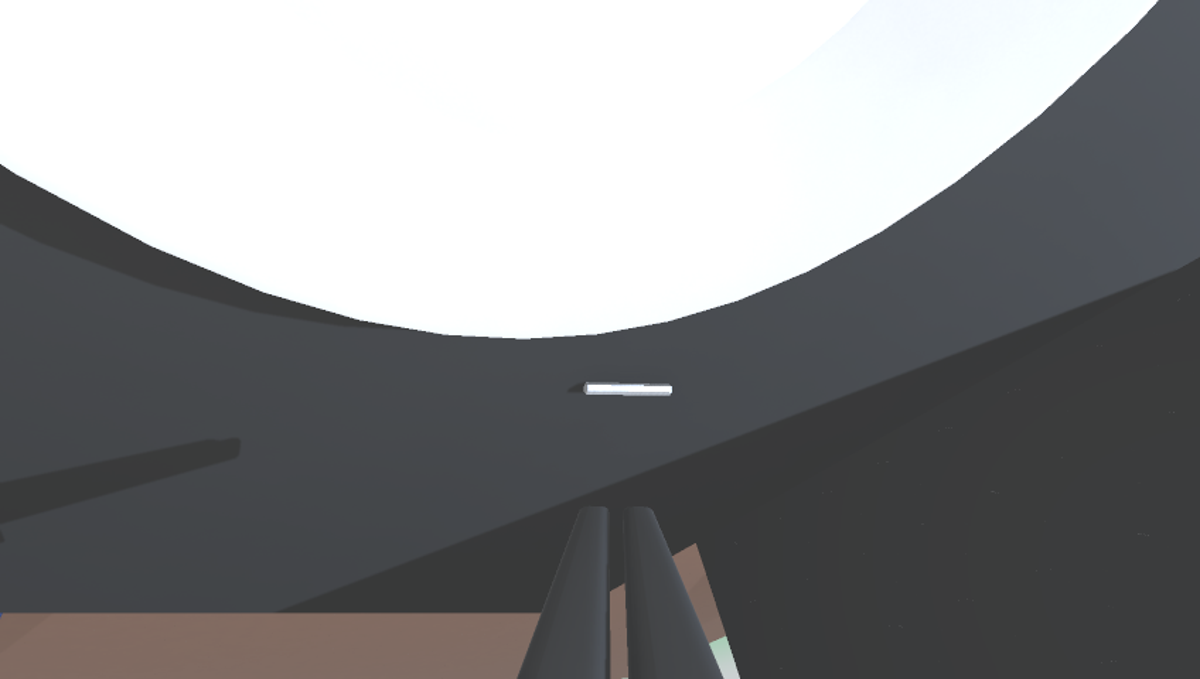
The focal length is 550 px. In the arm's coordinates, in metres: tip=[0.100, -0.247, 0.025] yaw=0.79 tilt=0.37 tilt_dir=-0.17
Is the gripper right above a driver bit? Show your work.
Driver bit: at (627, 389)
Going straight down, the gripper lands at: (568, 320)
Offset right in the picture ~ 0.020 m
Offset up in the picture ~ -0.040 m
Picture right, in the arm's axes = (cos(yaw), sin(yaw)) = (cos(0.79), sin(0.79)) = (0.704, 0.710)
Picture up, in the arm's axes = (-sin(yaw), cos(yaw)) = (-0.710, 0.704)
Move = offset right * picture right + offset up * picture up = 0.020 * (0.704, 0.710) + (-0.040) * (-0.710, 0.704) = (0.042, -0.014) m
Goal = tip + move = (0.100, -0.247) + (0.042, -0.014) = (0.142, -0.261) m
Distance to move = sqrt(0.042**2 + (-0.014)**2) = 0.044 m
Lined up (within 0.02 m)? 0.044 >= 0.02, so no
